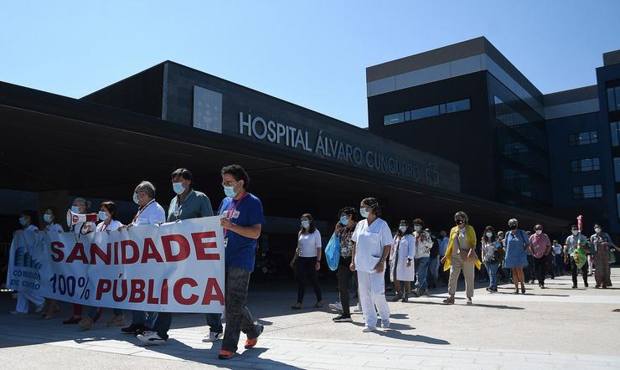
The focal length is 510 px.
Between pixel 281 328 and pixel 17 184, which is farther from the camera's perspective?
pixel 17 184

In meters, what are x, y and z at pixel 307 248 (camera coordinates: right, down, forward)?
(-0.06, 1.32, 10.60)

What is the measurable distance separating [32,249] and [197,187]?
25.5ft

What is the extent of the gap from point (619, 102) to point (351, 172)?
4560 cm

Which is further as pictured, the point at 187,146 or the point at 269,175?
the point at 269,175

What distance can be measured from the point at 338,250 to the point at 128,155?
597cm

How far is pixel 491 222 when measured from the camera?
34188 millimetres

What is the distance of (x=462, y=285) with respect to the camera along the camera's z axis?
1725 centimetres

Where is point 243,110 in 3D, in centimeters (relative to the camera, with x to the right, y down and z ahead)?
(-270, -301, 2067)

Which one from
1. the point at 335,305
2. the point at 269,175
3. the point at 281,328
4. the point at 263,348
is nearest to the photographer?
the point at 263,348

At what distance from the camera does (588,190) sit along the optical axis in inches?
2344

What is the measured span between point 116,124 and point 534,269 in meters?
14.4

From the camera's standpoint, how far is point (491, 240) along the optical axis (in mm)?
15125

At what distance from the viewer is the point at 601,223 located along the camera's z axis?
48.7 meters

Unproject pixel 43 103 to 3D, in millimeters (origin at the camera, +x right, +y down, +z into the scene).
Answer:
(-4220, -1292, 8062)

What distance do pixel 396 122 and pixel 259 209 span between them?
145 ft

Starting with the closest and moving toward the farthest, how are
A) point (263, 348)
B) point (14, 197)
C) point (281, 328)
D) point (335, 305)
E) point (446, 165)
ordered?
1. point (263, 348)
2. point (281, 328)
3. point (335, 305)
4. point (14, 197)
5. point (446, 165)

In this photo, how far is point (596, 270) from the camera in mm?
15188

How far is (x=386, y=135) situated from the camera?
160 ft

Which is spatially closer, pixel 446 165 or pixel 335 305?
pixel 335 305

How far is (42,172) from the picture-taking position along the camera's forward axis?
14328 millimetres

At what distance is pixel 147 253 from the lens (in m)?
6.66

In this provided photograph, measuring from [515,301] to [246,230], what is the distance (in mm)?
8173
